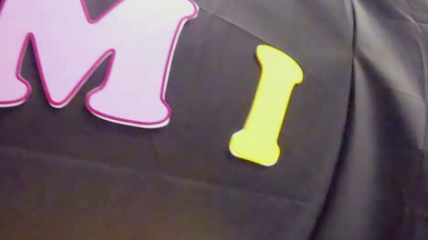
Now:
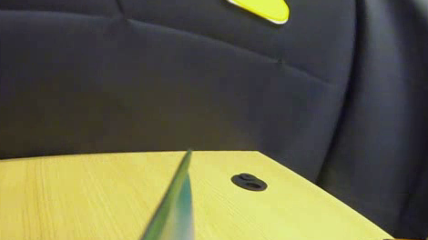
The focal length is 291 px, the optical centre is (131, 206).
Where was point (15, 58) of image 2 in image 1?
[82, 194]
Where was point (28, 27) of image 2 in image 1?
[95, 174]
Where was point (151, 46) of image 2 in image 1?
[173, 192]
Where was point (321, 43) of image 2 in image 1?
[303, 174]
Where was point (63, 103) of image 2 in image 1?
[109, 226]
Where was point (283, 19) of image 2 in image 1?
[273, 161]
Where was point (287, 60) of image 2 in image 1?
[272, 191]
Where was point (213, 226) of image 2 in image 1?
out of view
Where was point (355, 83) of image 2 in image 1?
[330, 199]
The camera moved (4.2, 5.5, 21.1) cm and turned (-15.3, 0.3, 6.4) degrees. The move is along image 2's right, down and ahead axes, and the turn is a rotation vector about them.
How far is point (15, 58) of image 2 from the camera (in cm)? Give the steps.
Match in image 1: (82, 194)
Lens distortion: too large to triangulate
Depth by eye ≈ 30.2 cm
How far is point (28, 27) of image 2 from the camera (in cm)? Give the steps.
Match in image 1: (95, 174)
Lens distortion: too large to triangulate
Depth by eye ≈ 27.8 cm
